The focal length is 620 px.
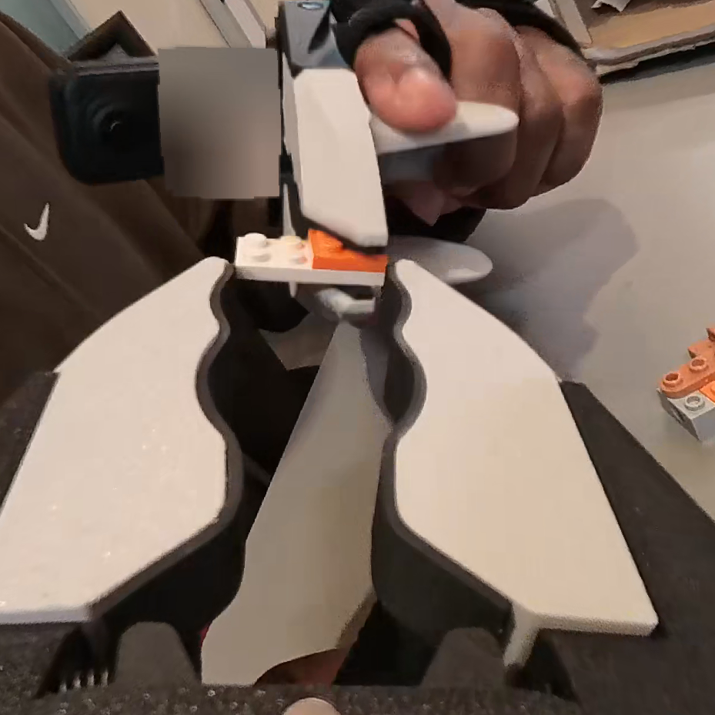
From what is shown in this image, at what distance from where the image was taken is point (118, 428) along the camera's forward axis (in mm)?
83

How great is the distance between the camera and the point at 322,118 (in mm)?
139

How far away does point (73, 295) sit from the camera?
0.922 feet

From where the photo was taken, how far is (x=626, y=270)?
25.5 cm

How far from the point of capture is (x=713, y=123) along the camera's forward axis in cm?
29.9

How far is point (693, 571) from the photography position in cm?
7.3

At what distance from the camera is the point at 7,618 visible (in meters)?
0.06

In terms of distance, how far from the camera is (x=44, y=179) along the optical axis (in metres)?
0.29

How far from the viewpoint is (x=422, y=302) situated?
113 mm
